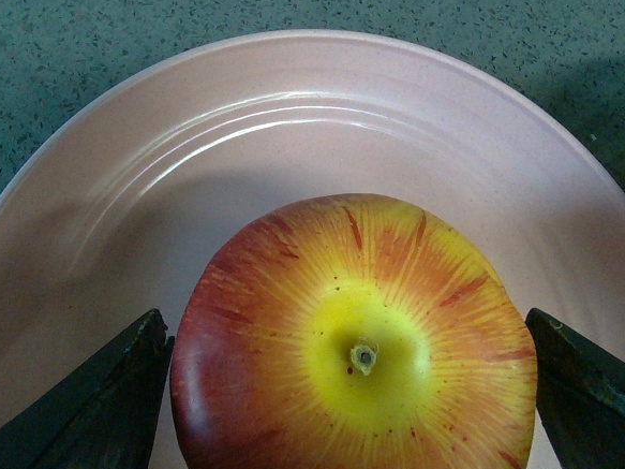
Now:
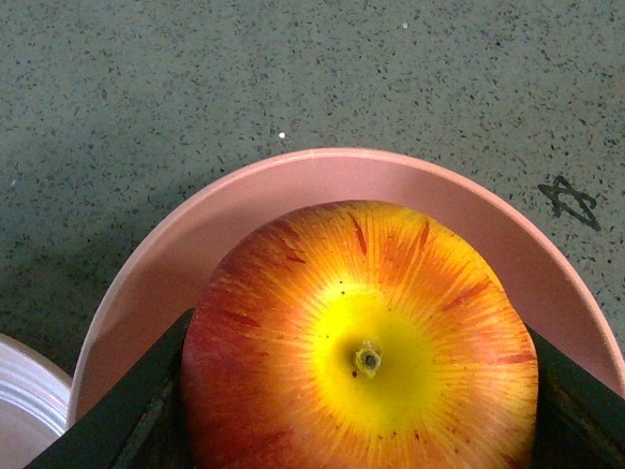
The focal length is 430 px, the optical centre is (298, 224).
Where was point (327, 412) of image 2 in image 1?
moved
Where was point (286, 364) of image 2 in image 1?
moved
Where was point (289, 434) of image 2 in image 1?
moved
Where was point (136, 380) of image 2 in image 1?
on the gripper
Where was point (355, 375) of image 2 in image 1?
moved
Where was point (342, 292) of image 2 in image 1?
moved
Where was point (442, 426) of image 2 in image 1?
moved
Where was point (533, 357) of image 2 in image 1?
on the gripper
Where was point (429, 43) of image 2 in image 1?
out of view
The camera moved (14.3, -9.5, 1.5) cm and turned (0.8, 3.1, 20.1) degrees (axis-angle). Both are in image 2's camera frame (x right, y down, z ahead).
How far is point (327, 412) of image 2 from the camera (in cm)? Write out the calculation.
In image 1: it moved, so can't triangulate
Depth ≈ 6.5 cm
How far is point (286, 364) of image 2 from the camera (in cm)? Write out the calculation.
In image 1: it moved, so can't triangulate
Depth ≈ 6.7 cm
